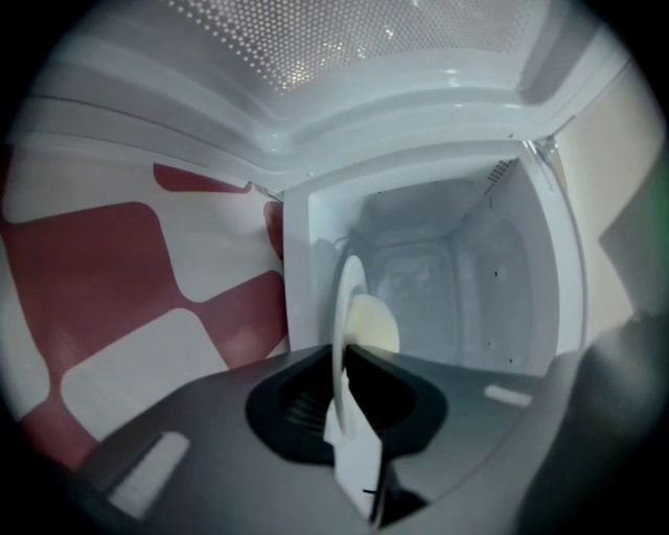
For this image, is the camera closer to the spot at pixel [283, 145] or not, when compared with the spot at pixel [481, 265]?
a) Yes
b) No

a)

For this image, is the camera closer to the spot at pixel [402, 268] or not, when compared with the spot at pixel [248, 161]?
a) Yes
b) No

b)

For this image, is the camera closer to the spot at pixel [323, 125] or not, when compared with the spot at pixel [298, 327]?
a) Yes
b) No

a)

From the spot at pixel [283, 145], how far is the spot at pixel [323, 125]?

27 millimetres

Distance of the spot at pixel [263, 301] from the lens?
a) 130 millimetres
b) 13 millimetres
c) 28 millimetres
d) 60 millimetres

a)

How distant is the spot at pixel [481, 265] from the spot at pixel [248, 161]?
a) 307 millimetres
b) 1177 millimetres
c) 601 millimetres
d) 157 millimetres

a)

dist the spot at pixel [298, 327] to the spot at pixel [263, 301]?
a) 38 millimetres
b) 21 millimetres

a)

